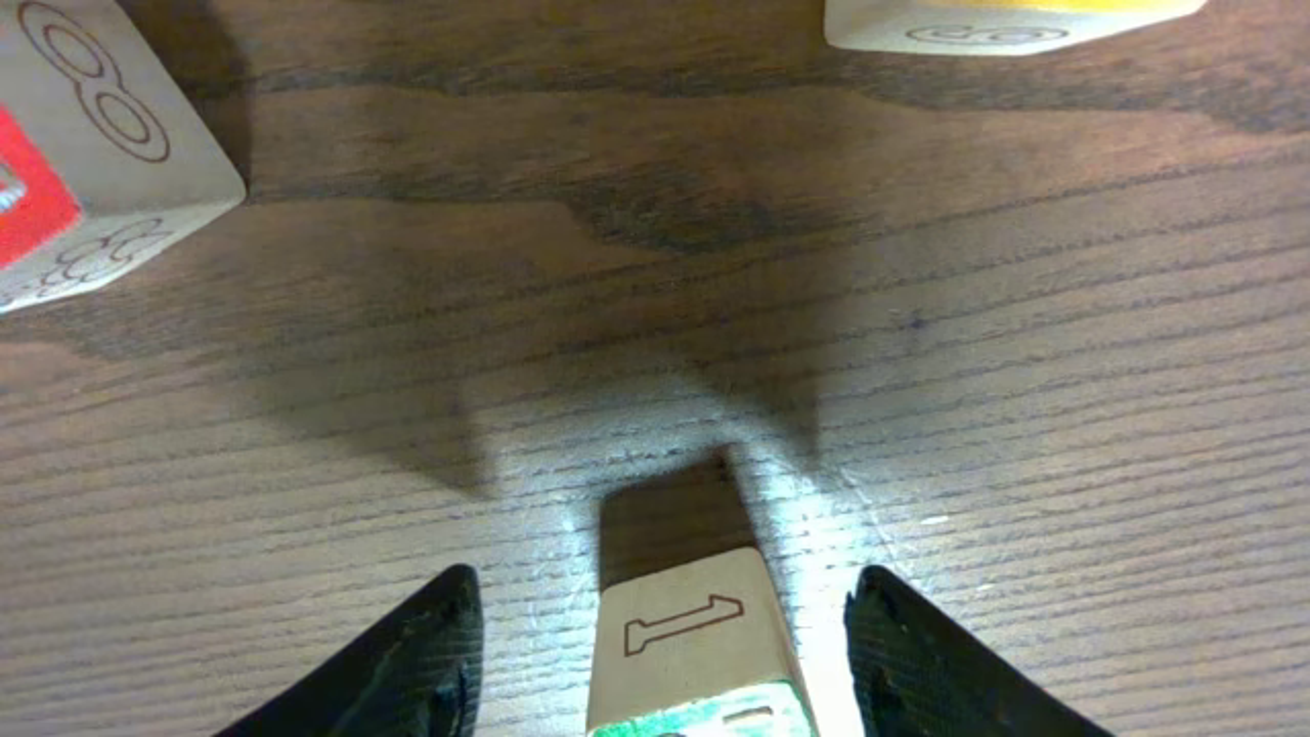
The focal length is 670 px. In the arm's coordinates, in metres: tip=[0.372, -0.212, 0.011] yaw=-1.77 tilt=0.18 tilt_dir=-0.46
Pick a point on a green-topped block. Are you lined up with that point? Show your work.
Green-topped block: pixel (692, 627)
Where the gripper would land: (649, 534)
Offset right in the picture: about 0.005 m
Offset up in the picture: about -0.005 m
Picture right, in the arm's axes = (cos(yaw), sin(yaw)) = (cos(-1.77), sin(-1.77)) = (-0.198, -0.980)
Picture up, in the arm's axes = (-sin(yaw), cos(yaw)) = (0.980, -0.198)
Move = offset right * picture right + offset up * picture up = 0.005 * (-0.198, -0.980) + (-0.005) * (0.980, -0.198) = (-0.006, -0.004) m
Goal = tip + move = (0.372, -0.212) + (-0.006, -0.004) = (0.366, -0.216) m
Length of the move = sqrt((-0.006)^2 + (-0.004)^2) = 0.007 m
Lined up (within 0.02 m)? 0.007 < 0.02, so yes
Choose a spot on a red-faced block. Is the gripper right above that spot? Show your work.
Red-faced block: pixel (93, 123)
Where the gripper would land: (649, 534)
Offset right in the picture: about -0.062 m
Offset up in the picture: about 0.064 m
Picture right, in the arm's axes = (cos(yaw), sin(yaw)) = (cos(-1.77), sin(-1.77)) = (-0.198, -0.980)
Picture up, in the arm's axes = (-sin(yaw), cos(yaw)) = (0.980, -0.198)
Move = offset right * picture right + offset up * picture up = -0.062 * (-0.198, -0.980) + 0.064 * (0.980, -0.198) = (0.075, 0.048) m
Goal = tip + move = (0.372, -0.212) + (0.075, 0.048) = (0.447, -0.164) m
Length of the move = sqrt(0.075^2 + 0.048^2) = 0.089 m
Lined up (within 0.02 m)? 0.089 >= 0.02, so no
